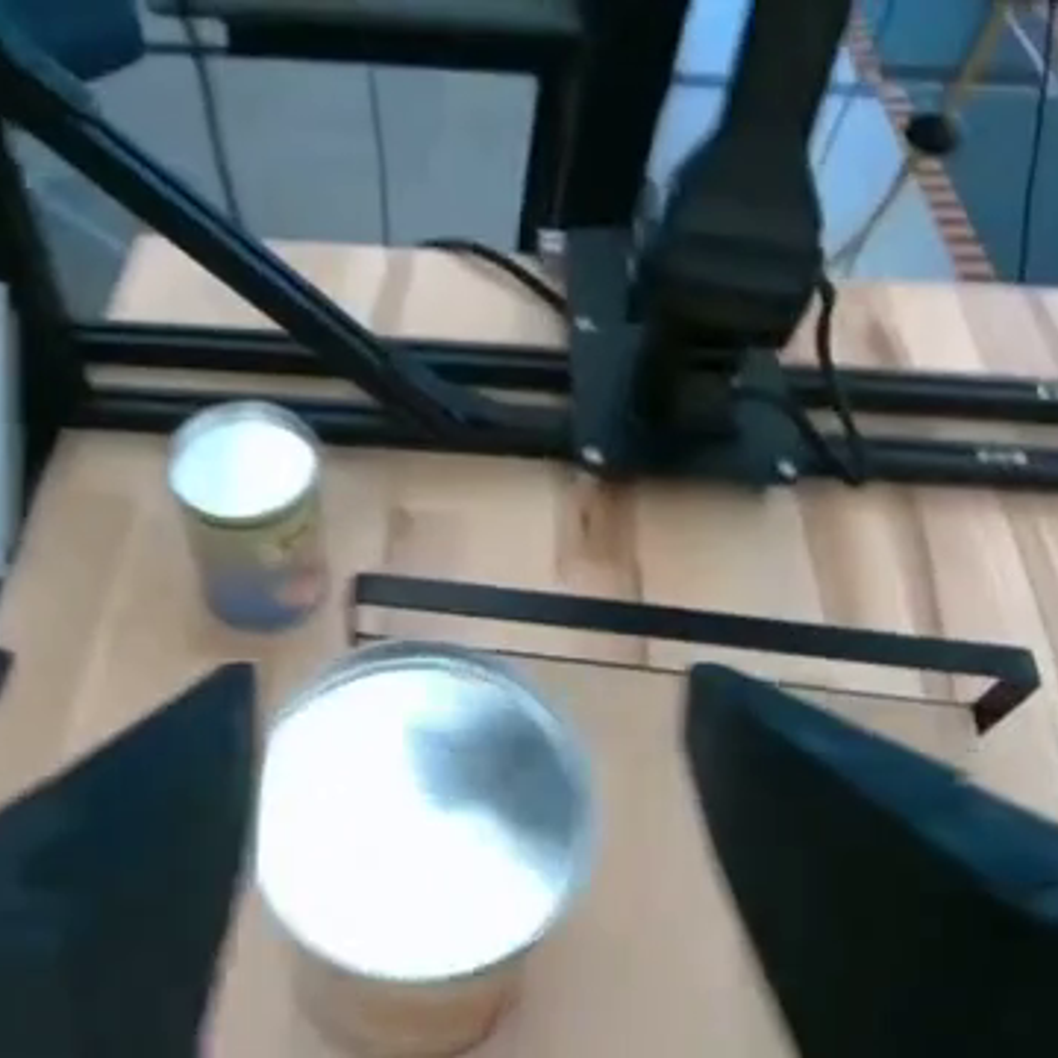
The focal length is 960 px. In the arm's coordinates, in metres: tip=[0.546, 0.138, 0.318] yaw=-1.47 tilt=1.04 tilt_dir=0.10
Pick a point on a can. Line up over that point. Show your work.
Can: pixel (242, 451)
Where the gripper would land: (456, 929)
Error right in the picture ≈ -0.082 m
Error up in the picture ≈ 0.247 m
Picture right, in the arm's axes = (cos(yaw), sin(yaw)) = (cos(-1.47), sin(-1.47)) = (0.101, -0.995)
Picture up, in the arm's axes = (-sin(yaw), cos(yaw)) = (0.995, 0.101)
Move = error right * picture right + error up * picture up = -0.082 * (0.101, -0.995) + 0.247 * (0.995, 0.101) = (0.237, 0.107) m
Goal = tip + move = (0.546, 0.138) + (0.237, 0.107) = (0.783, 0.245) m
Length of the move = sqrt(0.237^2 + 0.107^2) = 0.260 m
Lined up already (within 0.02 m)? 0.260 >= 0.02, so no
